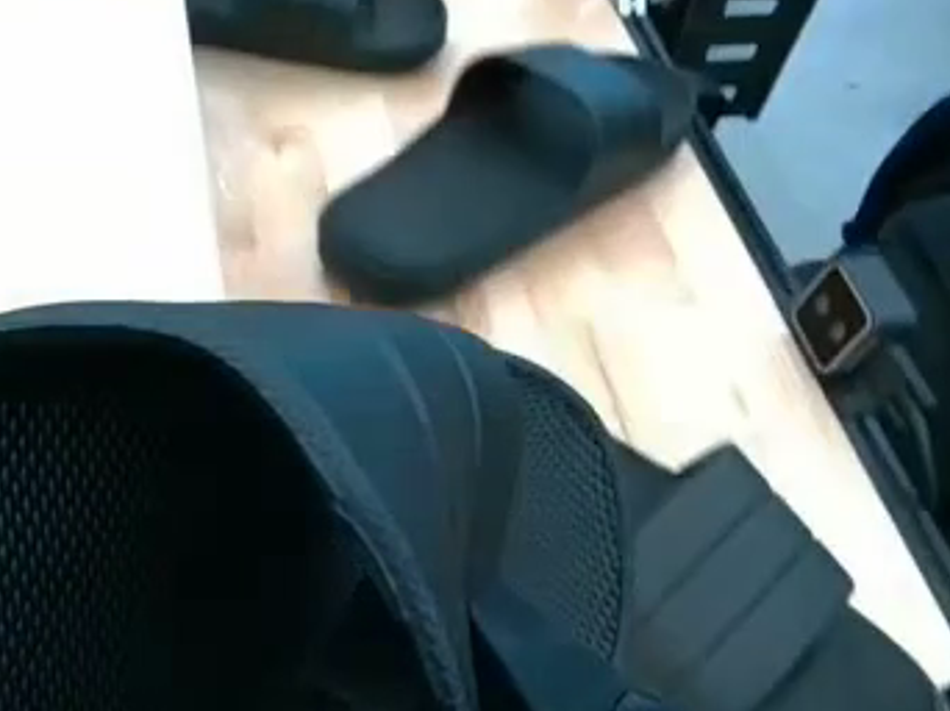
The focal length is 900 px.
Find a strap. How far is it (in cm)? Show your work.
Pixel: (743, 587)
Edges: (648, 521), (794, 666)
Apparent size = sqrt((794 - 648)^2 + (666 - 521)^2) = 206 px
Actual size: about 7.9 cm
Distance from the camera = focal length * actual size / apparent size = 900 * 7.9 / 206 = 34.5 cm
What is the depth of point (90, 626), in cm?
12.0
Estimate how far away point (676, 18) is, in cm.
69.9
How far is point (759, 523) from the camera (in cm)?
37.1
